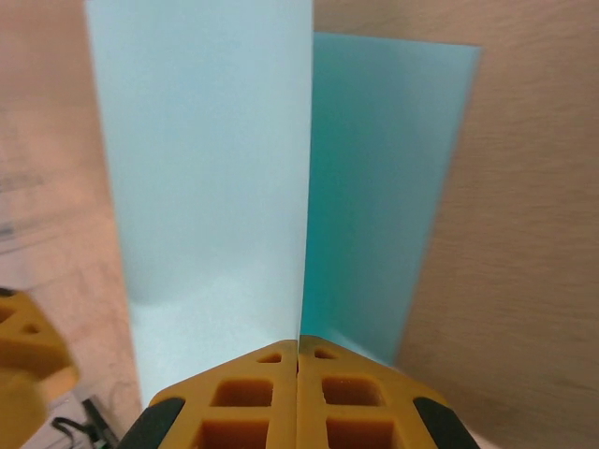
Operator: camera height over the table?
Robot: 6.7 centimetres
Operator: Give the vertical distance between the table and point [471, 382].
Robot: 0.0 centimetres
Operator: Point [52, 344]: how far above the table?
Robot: 5.5 centimetres
